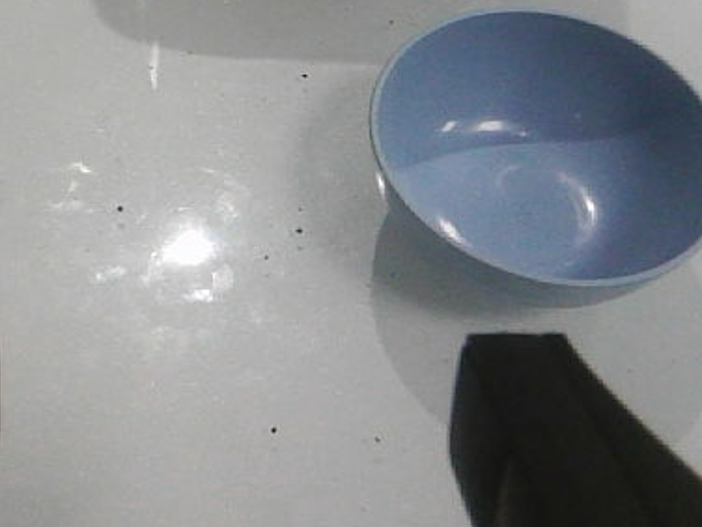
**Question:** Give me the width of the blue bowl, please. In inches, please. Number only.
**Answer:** 5.2

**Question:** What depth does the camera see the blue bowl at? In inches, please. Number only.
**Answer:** 16.0

